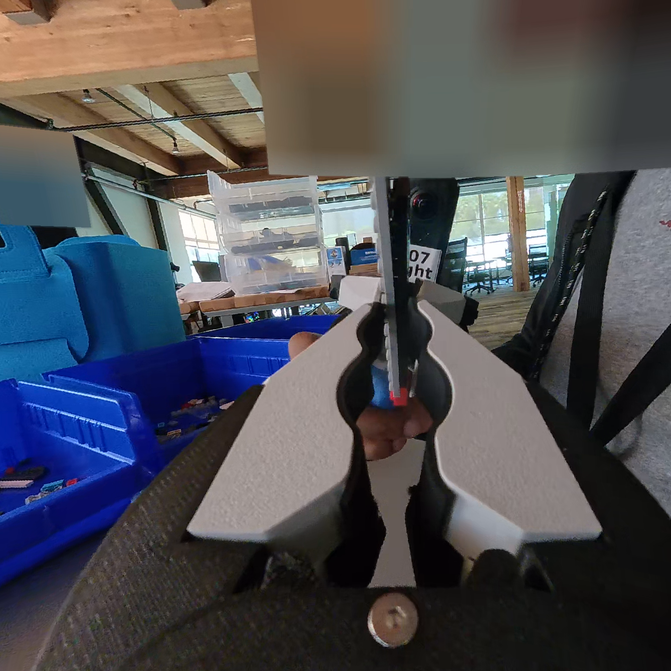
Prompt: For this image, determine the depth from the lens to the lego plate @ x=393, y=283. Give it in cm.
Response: 13.5 centimeters

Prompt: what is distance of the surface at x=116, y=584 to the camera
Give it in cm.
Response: 6.2 centimeters

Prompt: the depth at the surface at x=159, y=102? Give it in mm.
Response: 5238 millimeters

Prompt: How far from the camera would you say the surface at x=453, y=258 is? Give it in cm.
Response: 221.6 centimeters

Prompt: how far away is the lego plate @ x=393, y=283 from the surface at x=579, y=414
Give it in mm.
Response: 153 millimeters

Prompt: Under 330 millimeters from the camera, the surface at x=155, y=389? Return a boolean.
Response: false

